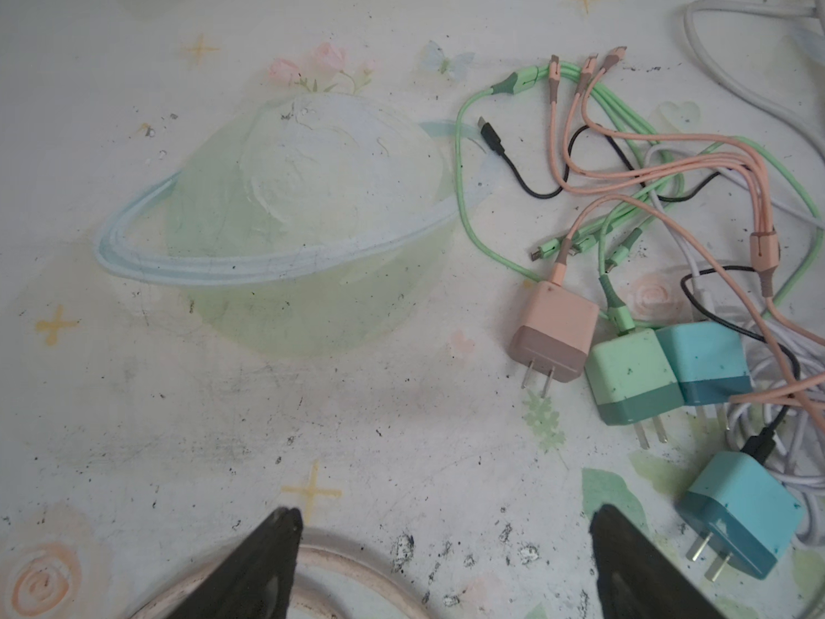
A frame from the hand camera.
Where, left or right, would the teal charger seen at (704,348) be in a left-right mirrored copy of the picture?
Answer:
left
If the camera pans steadily, which direction, right or left, makes the teal charger drop out of view soonest?
Answer:
left
